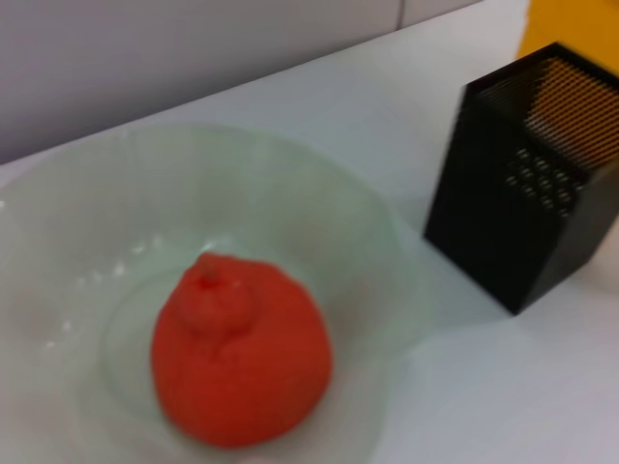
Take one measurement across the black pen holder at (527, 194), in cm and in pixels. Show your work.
Physical span ≈ 13.7 cm
Opposite edges: (498, 302), (571, 50)
Apparent span = √((571 - 498)² + (302 - 50)²) = 262 px
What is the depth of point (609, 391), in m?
0.30
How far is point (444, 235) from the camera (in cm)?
33.6
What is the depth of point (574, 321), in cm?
32.6
